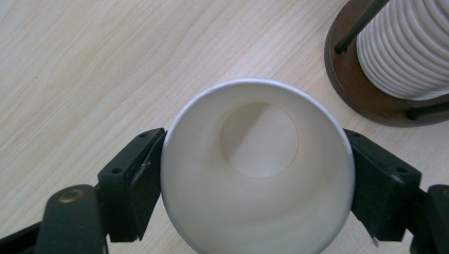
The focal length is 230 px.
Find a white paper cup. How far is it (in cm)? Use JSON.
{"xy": [257, 167], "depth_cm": 11.9}
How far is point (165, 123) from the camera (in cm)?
17.6
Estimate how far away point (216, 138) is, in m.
0.120
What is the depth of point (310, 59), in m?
0.174
